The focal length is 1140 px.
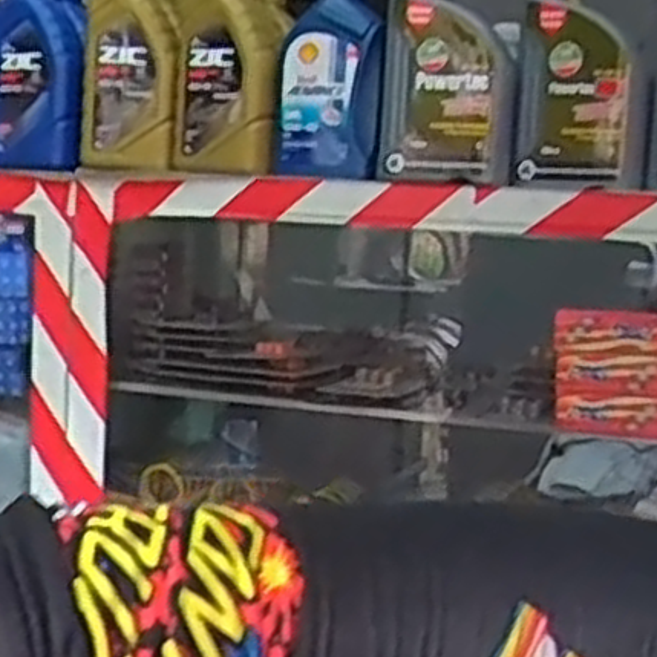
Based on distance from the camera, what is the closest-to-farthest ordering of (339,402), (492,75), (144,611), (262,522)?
(144,611) → (262,522) → (492,75) → (339,402)

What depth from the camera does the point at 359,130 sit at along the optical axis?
1.212 meters

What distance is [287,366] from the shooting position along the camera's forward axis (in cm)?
131.0

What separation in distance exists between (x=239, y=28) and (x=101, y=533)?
3.354 ft

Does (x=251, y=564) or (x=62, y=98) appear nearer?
(x=251, y=564)

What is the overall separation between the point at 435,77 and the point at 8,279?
1.843ft

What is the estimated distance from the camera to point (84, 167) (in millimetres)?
1327

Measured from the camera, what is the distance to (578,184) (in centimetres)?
115.4

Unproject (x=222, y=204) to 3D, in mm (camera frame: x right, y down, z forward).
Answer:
(-113, -133, 1242)

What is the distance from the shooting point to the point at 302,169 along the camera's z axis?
128.3 centimetres

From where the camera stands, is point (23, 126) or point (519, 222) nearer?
point (519, 222)

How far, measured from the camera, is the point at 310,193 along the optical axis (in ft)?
3.951

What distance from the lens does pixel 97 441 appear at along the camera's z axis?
1.353 metres

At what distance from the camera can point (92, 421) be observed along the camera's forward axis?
53.28 inches

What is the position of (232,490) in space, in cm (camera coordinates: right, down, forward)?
(-11.5, 19.3, 136.1)

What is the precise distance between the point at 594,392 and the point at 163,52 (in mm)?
614

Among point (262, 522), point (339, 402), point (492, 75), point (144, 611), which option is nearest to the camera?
point (144, 611)

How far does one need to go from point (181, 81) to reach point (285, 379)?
0.352 meters

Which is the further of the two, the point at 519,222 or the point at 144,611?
the point at 519,222

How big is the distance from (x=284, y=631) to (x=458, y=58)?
0.917 metres

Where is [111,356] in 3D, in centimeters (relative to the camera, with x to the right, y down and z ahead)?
(-25.1, 3.2, 133.4)

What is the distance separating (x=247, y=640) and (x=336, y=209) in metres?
0.918

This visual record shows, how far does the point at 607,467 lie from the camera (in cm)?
233.8
